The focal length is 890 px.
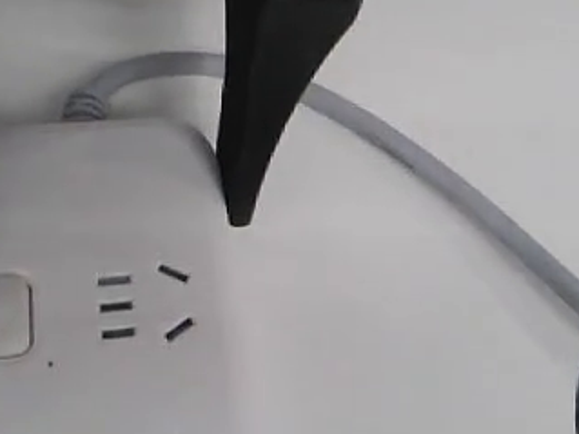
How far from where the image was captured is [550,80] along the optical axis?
302 millimetres

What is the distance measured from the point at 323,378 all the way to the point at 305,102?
84mm

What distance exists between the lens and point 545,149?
0.955 feet

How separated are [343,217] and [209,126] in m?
0.05

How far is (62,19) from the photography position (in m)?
0.27

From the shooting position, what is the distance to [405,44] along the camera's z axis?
11.64 inches

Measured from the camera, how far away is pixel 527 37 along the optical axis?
30.6cm

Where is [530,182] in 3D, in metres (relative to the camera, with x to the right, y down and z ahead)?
(0.074, -0.011, 0.286)

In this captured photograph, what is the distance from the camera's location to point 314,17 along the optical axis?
0.632ft

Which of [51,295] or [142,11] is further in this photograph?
[142,11]

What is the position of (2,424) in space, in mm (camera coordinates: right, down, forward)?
(-64, 46, 199)

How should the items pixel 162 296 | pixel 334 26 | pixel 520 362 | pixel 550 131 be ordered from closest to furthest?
pixel 334 26, pixel 162 296, pixel 520 362, pixel 550 131

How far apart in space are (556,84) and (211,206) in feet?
0.44

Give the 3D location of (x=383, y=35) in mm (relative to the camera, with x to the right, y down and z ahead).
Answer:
(31, -60, 295)

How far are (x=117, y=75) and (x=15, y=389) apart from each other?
0.10 metres

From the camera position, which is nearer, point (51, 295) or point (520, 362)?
point (51, 295)

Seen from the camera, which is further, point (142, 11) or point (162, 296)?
point (142, 11)

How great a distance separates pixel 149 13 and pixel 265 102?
9.1 cm

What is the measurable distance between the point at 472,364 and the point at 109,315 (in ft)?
0.35

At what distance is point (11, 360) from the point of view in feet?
0.67

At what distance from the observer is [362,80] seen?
0.942 feet

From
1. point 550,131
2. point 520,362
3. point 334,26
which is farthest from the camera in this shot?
point 550,131

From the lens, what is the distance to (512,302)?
269mm
